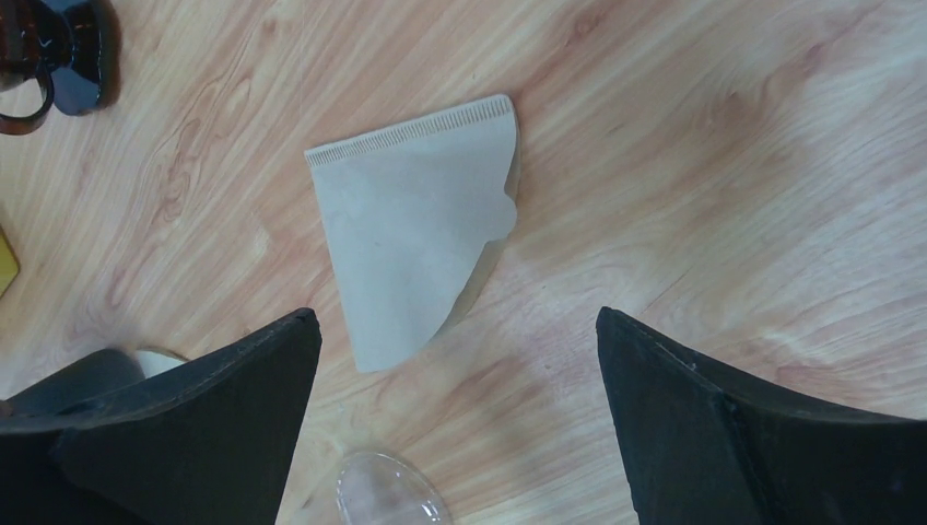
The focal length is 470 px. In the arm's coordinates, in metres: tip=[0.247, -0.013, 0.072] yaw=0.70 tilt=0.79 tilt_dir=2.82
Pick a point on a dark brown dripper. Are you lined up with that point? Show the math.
Dark brown dripper: at (48, 55)
Where the gripper would land if it went straight down: (514, 272)
Gap right in the picture ~ -0.286 m
Gap up in the picture ~ 0.112 m
Picture right, in the arm's axes = (cos(yaw), sin(yaw)) = (cos(0.70), sin(0.70)) = (0.765, 0.644)
Picture up, in the arm's axes = (-sin(yaw), cos(yaw)) = (-0.644, 0.765)
Move = gap right * picture right + gap up * picture up = -0.286 * (0.765, 0.644) + 0.112 * (-0.644, 0.765) = (-0.291, -0.099) m
Target = tip + move = (0.247, -0.013) + (-0.291, -0.099) = (-0.044, -0.112) m
Distance to move = sqrt((-0.291)**2 + (-0.099)**2) = 0.307 m
Lined up (within 0.02 m)? 0.307 >= 0.02, so no
